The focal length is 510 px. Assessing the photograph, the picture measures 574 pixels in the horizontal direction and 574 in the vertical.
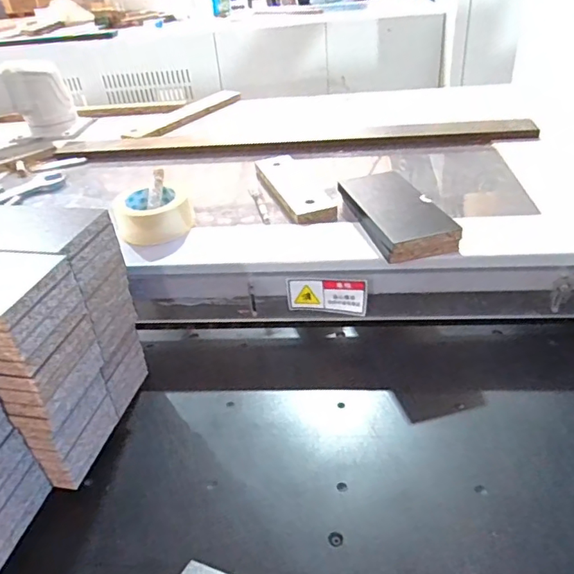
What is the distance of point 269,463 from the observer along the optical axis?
0.53 m

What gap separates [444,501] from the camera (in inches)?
18.88

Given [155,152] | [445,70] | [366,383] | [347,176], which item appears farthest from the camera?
[445,70]

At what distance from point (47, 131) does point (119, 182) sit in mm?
383

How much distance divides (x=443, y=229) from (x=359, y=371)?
201 millimetres

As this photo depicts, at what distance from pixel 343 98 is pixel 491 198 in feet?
2.06

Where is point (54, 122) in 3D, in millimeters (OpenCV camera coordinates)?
(-536, -378, 1180)

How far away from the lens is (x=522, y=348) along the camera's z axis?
628mm

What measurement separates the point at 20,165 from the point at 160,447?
73.1cm

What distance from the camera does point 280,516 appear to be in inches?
18.86

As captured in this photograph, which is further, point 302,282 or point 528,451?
point 302,282

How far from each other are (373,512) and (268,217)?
42.3 centimetres

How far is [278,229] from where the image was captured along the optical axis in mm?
716

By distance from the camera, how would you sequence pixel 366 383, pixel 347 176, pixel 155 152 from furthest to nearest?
pixel 155 152 > pixel 347 176 > pixel 366 383

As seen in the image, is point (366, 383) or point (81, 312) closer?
point (81, 312)

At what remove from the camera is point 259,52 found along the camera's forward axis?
268.9cm

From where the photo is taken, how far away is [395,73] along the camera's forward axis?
2534 millimetres

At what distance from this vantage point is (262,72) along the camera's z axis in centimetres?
274.3

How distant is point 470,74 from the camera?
7.689 feet

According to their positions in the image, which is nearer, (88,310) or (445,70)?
(88,310)

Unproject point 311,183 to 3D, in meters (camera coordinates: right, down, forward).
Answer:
(0.038, -0.157, 0.782)

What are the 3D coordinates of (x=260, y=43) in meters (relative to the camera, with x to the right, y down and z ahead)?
(-0.135, -1.259, 2.654)

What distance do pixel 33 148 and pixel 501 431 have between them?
1062 mm
